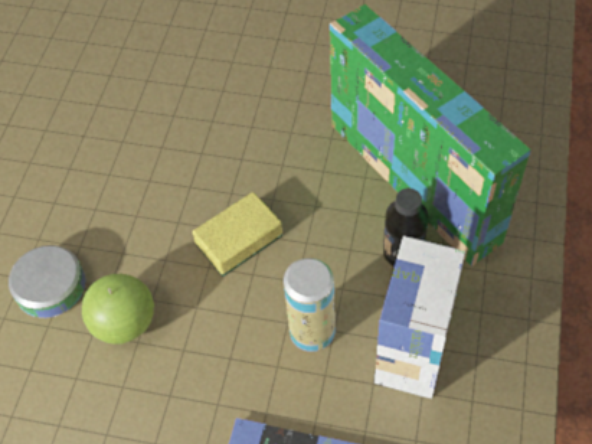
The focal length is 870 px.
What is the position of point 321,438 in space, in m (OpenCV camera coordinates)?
(0.029, 0.236, 0.960)

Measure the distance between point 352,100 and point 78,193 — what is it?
381 mm

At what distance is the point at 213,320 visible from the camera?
1.053 metres

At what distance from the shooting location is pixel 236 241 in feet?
3.511

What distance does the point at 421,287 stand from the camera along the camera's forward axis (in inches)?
34.64

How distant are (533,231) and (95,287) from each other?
540 millimetres

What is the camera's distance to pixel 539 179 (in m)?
1.138

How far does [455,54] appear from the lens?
49.68 inches

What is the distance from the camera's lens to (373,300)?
1057 mm

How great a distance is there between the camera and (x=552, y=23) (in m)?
1.286

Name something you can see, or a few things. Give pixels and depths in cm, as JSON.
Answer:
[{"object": "box", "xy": [424, 133], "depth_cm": 98.7}, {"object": "can", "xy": [46, 281], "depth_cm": 105.2}, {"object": "sponge", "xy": [238, 234], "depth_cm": 107.6}, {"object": "bottle", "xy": [404, 222], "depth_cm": 100.0}]

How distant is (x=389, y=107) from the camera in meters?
1.024

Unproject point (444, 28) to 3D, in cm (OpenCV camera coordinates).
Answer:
(22.2, -29.0, 129.0)
